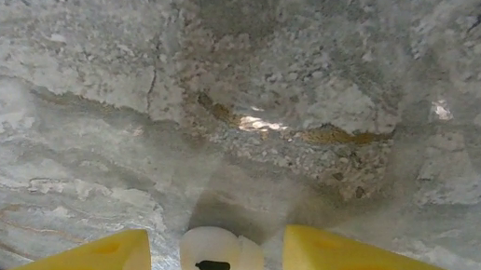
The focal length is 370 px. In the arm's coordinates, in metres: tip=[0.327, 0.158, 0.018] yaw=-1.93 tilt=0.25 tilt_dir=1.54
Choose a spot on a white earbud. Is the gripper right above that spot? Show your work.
White earbud: pixel (218, 260)
Where the gripper would land: (216, 245)
Error right in the image ≈ 0.001 m
Error up in the image ≈ -0.001 m
Image right, in the arm's axes = (cos(yaw), sin(yaw)) = (cos(-1.93), sin(-1.93)) = (-0.352, -0.936)
Image up, in the arm's axes = (-sin(yaw), cos(yaw)) = (0.936, -0.352)
Move = error right · image right + error up · image up = 0.001 · (-0.352, -0.936) + (-0.001) · (0.936, -0.352) = (-0.001, -0.001) m
New position = tip + move = (0.327, 0.158) + (-0.001, -0.001) = (0.326, 0.157) m
Length of the move = √((-0.001)² + (-0.001)²) = 0.001 m
Lined up (within 0.02 m)? 0.001 < 0.02, so yes
